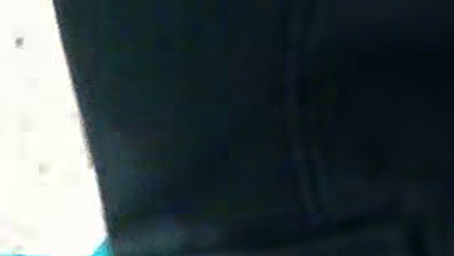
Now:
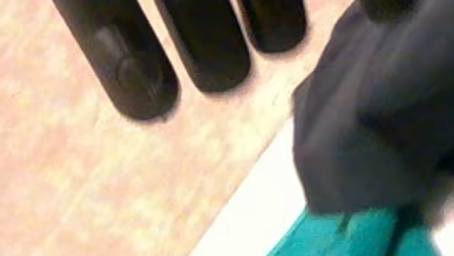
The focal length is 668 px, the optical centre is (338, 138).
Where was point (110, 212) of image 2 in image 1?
out of view
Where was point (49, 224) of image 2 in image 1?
out of view
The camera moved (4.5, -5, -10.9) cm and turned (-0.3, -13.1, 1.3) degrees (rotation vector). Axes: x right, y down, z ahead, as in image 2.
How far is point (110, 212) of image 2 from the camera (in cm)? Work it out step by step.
In image 1: out of view, so can't triangulate
Estimated depth ≈ 64.3 cm
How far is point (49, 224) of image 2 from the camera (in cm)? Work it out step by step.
In image 1: out of view, so can't triangulate
Estimated depth ≈ 62.7 cm
